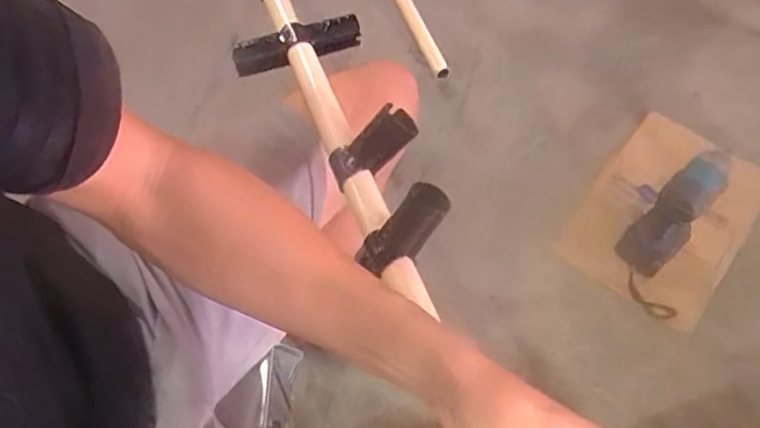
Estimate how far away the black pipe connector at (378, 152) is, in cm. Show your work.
Endpoints: (336, 179), (408, 114)
Actual span ≈ 8.2 cm
Span in the image = √((408 - 336)² + (179 - 114)²) = 97 px
Focal length ≈ 620 px
Depth = focal length × actual span / span in the image = 620 × 8.2 / 97 = 52.4 cm
